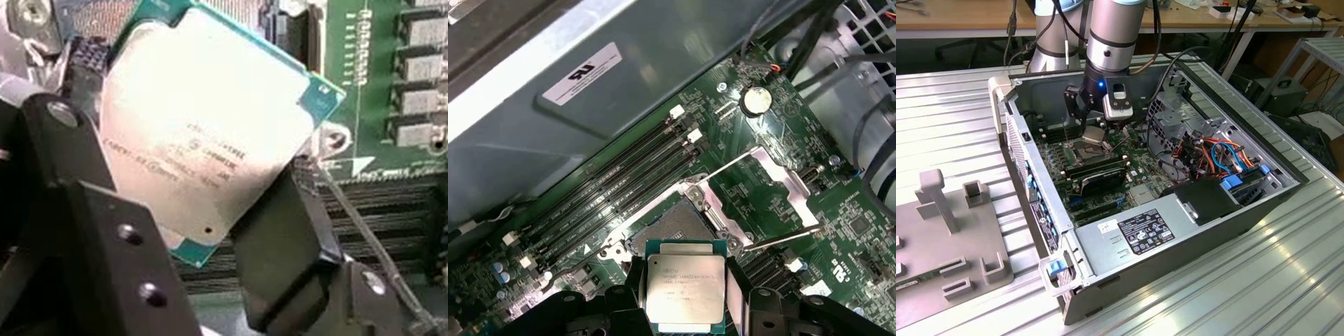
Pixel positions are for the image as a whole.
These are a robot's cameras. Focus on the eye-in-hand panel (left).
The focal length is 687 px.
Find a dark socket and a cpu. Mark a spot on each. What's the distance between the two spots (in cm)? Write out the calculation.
Dark socket: at (104, 14), depth ~ 18.3 cm
Cpu: at (209, 119), depth ~ 14.5 cm
Difference in the image plane ~ 4.3 cm
Depth difference = 18.3 - 14.5 = 3.8 cm
Distance = sqrt(difference in the image plane**2 + depth difference**2) = sqrt(4.3**2 + 3.8**2) = 5.7 cm
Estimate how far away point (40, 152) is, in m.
0.104
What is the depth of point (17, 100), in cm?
12.6
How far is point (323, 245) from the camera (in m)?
0.134
